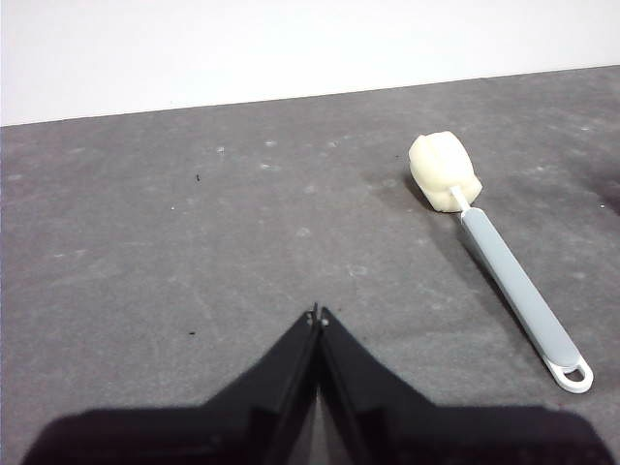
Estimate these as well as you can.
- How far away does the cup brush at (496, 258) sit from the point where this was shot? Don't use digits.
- Thirty-two centimetres.
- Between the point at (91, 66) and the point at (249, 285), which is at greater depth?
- The point at (91, 66).
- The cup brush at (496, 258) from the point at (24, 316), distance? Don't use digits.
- Thirty-four centimetres.
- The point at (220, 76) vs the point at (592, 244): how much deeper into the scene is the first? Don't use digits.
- Thirty-five centimetres.
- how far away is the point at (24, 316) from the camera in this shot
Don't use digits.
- Thirty-two centimetres.
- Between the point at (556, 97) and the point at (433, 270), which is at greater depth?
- The point at (556, 97).
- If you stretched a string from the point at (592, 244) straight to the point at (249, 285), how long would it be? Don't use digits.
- Twenty-eight centimetres.
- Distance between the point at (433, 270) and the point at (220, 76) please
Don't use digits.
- Fifty-three centimetres.
